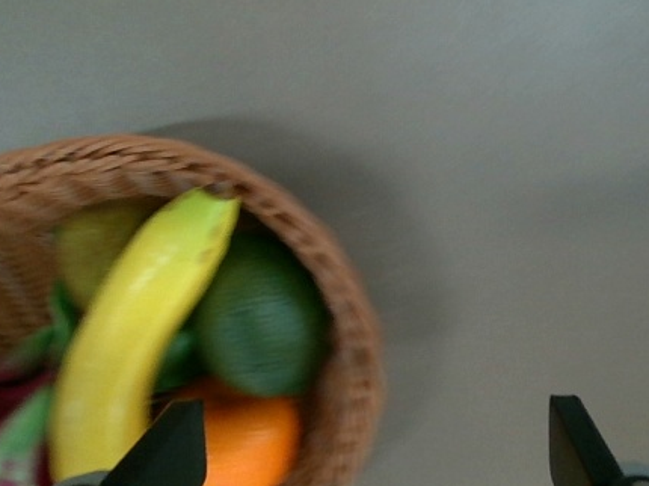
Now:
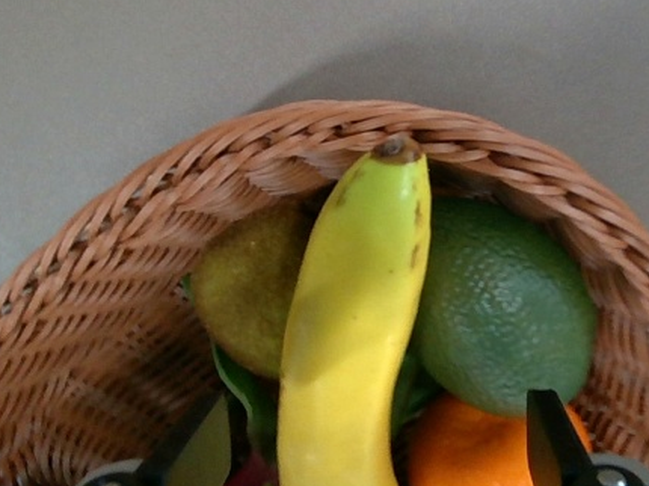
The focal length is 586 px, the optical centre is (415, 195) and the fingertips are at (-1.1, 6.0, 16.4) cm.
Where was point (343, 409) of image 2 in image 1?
[120, 338]
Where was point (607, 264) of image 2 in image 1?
[338, 312]
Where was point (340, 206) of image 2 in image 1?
[170, 210]
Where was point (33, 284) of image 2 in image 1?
out of view
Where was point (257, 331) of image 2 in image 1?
[90, 276]
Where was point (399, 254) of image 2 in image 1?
[192, 251]
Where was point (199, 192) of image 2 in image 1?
[88, 171]
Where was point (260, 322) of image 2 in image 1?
[95, 271]
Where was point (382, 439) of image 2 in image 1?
[143, 369]
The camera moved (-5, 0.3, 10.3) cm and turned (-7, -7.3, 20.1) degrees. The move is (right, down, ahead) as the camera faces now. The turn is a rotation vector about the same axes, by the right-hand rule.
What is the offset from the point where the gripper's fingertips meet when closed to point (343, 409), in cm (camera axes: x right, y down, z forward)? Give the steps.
Same point in image 1: (120, 338)
Lens distortion: small
With the camera's turn undone = (120, 338) rotated by (7, 7.3, -20.1) degrees = (263, 333)
Parallax in x = 263 − 343 = -80 px
Pixels from centre = 263 − 415 = -152 px
Depth = (focal length × move right − pixels from centre × move ahead) / parallax = (586 × (-5) − (-152) × 10.3) / (-80) = (-2930 − (-1565.6)) / (-80) = -1364.4 / (-80) = 17.1 cm
Right of the camera = (x − centre x) × depth / focal length = (343 − 415) × 17.1 / 586 = -2.1 cm
Down from the camera = (y − centre y) × depth / focal length = (409 − 195) × 17.1 / 586 = 6.2 cm
From the fingertips = (right, down, depth) − fingertips = (-2.1, 6.2, 17.1) − (-1.1, 6.0, 16.4) = (-1.0, 0.2, 0.7) cm
Between the fingers? maybe
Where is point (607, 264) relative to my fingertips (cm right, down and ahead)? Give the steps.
Same point in image 1: (338, 312)
Lens distortion: small
With the camera's turn undone = (338, 312) rotated by (7, 7.3, -20.1) degrees = (444, 246)
Parallax in x = 444 − 607 = -163 px
Pixels from centre = 444 − 415 = 29 px
Depth = (focal length × move right − pixels from centre × move ahead) / parallax = (586 × (-5) − 29 × 10.3) / (-163) = (-2930 − 298.7) / (-163) = -3228.7 / (-163) = 19.8 cm
Right of the camera = (x − centre x) × depth / focal length = (607 − 415) × 19.8 / 586 = 6.5 cm
Down from the camera = (y − centre y) × depth / focal length = (264 − 195) × 19.8 / 586 = 2.3 cm
From the fingertips = (right, down, depth) − fingertips = (6.5, 2.3, 19.8) − (-1.1, 6.0, 16.4) = (7.6, -3.7, 3.4) cm
Between the fingers? no
